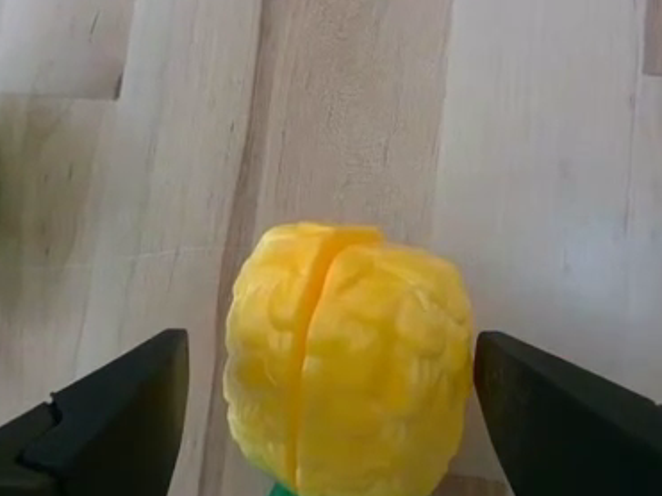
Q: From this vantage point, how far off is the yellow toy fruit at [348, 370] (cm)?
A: The yellow toy fruit at [348, 370] lies at roughly 9.8 centimeters from the camera.
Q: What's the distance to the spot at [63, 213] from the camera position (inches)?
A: The camera sees the spot at [63, 213] at a depth of 6.1 inches.
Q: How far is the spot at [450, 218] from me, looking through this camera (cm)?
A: From the viewpoint of this photo, the spot at [450, 218] is 14.2 centimeters away.
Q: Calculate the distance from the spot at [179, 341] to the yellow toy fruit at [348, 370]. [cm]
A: The spot at [179, 341] and the yellow toy fruit at [348, 370] sit about 2.9 centimeters from each other.
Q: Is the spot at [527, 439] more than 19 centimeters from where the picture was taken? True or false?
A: False
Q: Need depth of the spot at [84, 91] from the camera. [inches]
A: The camera is separated from the spot at [84, 91] by 6.3 inches.
